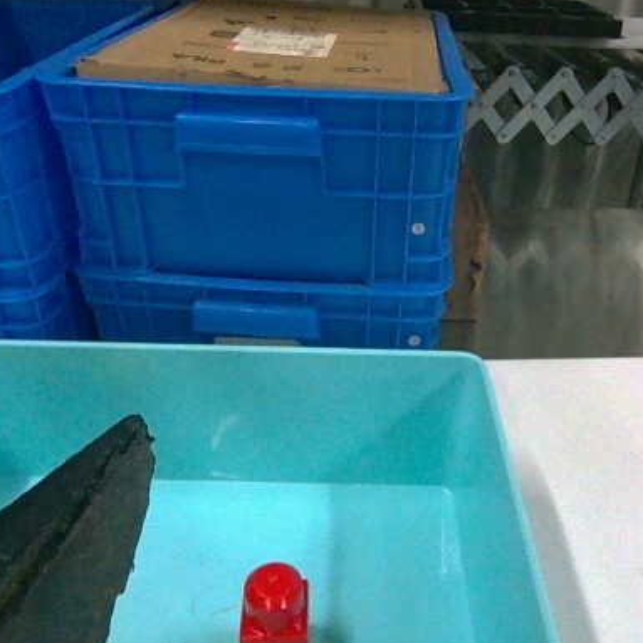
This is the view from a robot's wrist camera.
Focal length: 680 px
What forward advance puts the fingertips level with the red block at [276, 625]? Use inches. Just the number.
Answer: 4.1
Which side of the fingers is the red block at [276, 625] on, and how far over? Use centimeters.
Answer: 5.2 to the left
